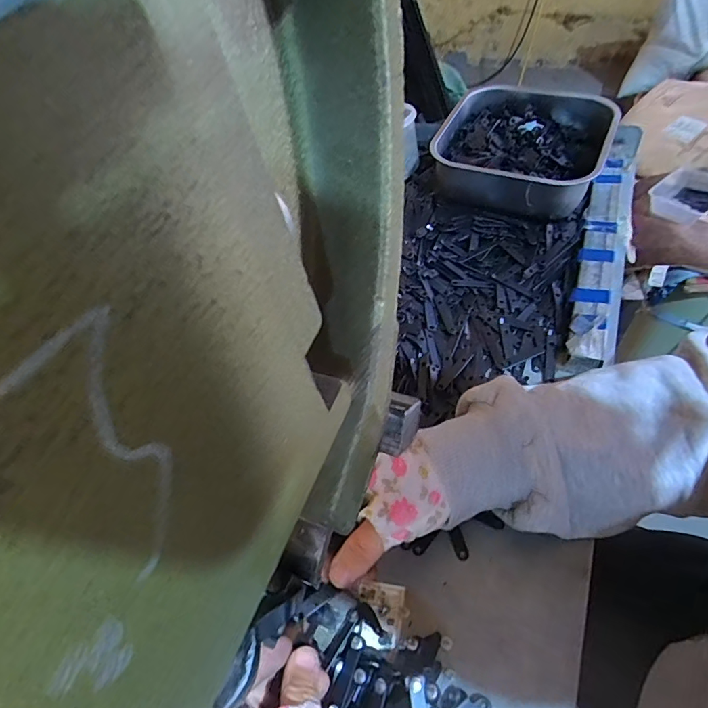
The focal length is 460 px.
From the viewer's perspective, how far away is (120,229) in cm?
6.2

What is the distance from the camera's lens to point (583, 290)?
1.404ft

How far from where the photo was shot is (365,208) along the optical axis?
146mm

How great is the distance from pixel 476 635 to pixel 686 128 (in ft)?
6.246

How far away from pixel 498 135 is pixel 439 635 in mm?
513

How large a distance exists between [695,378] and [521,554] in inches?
6.51

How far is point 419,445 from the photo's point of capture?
11.24 inches

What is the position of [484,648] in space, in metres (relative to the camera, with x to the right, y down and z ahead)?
(0.085, 0.190, 0.296)

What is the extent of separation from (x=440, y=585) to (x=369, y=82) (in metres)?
0.314

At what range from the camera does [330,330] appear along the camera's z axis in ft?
0.542

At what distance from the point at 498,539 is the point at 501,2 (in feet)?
8.814

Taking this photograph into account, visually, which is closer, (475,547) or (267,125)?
(267,125)

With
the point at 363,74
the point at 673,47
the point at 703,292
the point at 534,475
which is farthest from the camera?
the point at 673,47

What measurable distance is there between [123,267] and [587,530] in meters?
0.346

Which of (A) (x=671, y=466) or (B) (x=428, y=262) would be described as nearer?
(A) (x=671, y=466)

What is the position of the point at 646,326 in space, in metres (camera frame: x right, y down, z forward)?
(0.606, -0.057, 0.951)

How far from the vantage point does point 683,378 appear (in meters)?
0.301

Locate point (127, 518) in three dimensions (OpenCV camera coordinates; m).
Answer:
(-0.037, 0.027, 0.074)

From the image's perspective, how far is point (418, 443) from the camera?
0.286 metres

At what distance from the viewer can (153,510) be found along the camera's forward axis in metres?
0.079

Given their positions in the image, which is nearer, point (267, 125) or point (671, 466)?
point (267, 125)

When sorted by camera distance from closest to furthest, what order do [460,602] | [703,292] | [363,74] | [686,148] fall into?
[363,74] < [460,602] < [703,292] < [686,148]

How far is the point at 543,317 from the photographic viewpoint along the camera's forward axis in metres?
0.438
